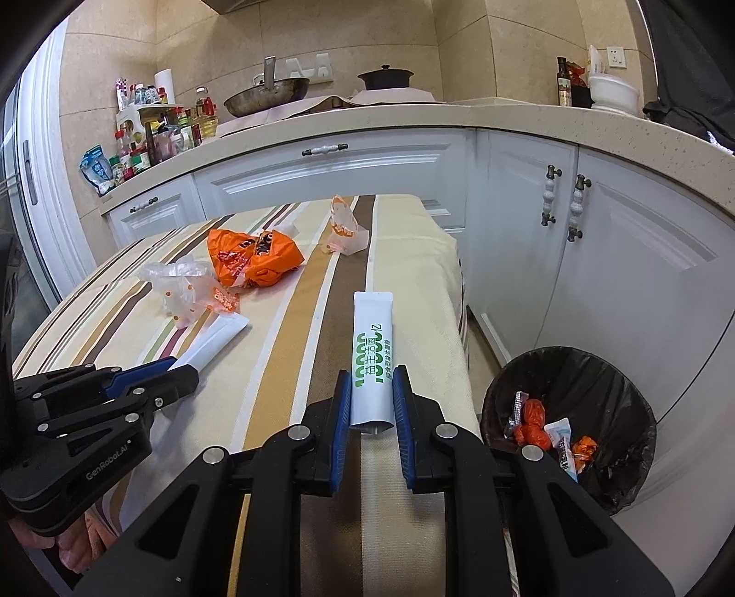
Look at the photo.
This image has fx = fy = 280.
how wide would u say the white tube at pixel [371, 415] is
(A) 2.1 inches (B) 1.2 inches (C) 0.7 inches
(C)
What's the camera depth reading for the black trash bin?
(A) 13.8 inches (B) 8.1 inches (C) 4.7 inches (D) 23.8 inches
(A)
